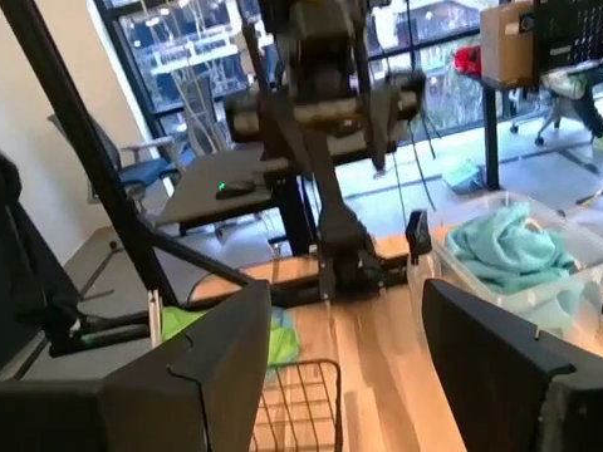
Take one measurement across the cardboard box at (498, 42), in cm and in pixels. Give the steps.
Actual size: about 26.8 cm
Edge pixels: (481, 42), (532, 42)
Size in pixels = 532 - 481 = 51 px
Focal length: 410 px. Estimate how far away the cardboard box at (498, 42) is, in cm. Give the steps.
Depth = focal length * actual size / size in pixels = 410 * 26.8 / 51 = 215.5 cm
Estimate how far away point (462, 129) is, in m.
3.666
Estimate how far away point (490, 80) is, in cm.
225.9
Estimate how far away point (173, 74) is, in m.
3.453
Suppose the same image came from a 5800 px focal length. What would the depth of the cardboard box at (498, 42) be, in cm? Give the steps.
Depth = focal length * actual size / size in pixels = 5800 * 26.8 / 51 = 3047.8 cm
